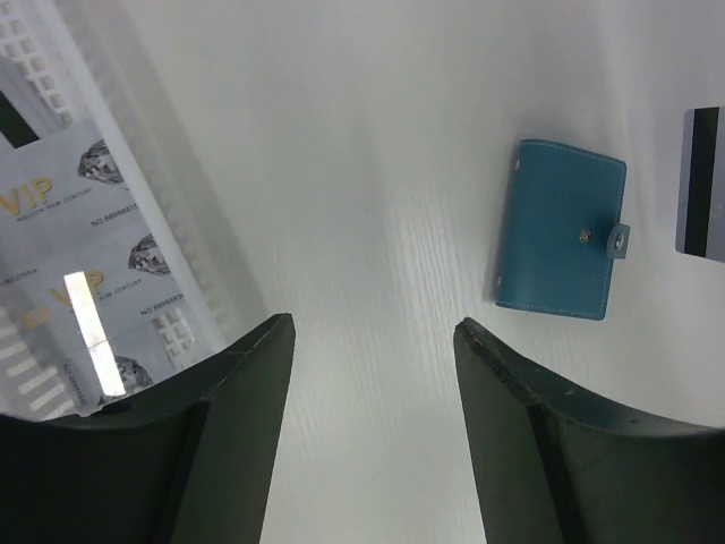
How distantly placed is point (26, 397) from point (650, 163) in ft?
1.337

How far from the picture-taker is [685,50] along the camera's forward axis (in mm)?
300

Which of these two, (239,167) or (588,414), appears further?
(239,167)

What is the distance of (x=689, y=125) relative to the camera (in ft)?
0.803

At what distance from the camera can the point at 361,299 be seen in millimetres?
267

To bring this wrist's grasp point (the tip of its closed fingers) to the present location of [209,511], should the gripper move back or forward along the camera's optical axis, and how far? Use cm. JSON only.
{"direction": "back", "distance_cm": 7.2}

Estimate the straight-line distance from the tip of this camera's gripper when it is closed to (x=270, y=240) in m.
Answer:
0.124

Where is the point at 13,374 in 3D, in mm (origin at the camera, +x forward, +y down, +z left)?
(231, 54, 188)

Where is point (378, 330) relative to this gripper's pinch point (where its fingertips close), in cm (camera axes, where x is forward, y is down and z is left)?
(12.2, 1.6, -0.6)

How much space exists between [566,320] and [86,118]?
0.309 m

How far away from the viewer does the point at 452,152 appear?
271 millimetres

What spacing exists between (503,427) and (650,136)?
0.293 metres

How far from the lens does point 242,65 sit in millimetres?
243

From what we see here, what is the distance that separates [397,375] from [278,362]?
157mm

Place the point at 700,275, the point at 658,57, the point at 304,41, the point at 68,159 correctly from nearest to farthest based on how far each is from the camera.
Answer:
the point at 68,159 → the point at 304,41 → the point at 658,57 → the point at 700,275

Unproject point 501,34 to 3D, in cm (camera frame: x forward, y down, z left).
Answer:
(27.2, -14.7, -8.2)

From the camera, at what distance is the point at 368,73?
10.12 inches

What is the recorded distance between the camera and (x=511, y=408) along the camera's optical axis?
3.39 inches

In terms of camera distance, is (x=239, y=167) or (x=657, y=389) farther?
(x=657, y=389)

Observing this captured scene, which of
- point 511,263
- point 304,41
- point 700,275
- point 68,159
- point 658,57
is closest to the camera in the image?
point 68,159

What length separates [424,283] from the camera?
0.900 feet

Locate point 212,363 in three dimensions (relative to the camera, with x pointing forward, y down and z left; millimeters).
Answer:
(102, 21, 36)

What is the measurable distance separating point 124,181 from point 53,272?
0.059m

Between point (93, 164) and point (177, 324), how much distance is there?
94 millimetres

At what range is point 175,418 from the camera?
0.067 meters

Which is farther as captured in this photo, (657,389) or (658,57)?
(657,389)

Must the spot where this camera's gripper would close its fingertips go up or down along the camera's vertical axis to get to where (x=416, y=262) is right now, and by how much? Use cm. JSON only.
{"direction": "up", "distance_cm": 2.6}
